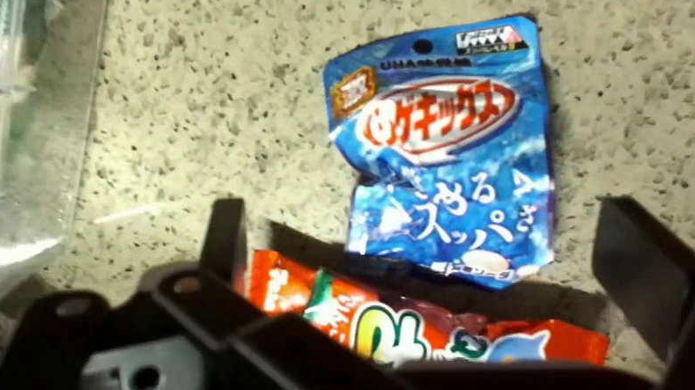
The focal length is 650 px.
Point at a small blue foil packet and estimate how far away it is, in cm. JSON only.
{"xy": [458, 167], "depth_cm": 23.3}
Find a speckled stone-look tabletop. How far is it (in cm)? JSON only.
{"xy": [211, 62], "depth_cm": 27.6}
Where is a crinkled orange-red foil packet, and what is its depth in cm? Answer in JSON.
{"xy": [388, 327], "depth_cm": 25.2}
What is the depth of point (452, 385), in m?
0.093
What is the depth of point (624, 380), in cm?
9.6
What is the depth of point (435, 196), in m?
0.239
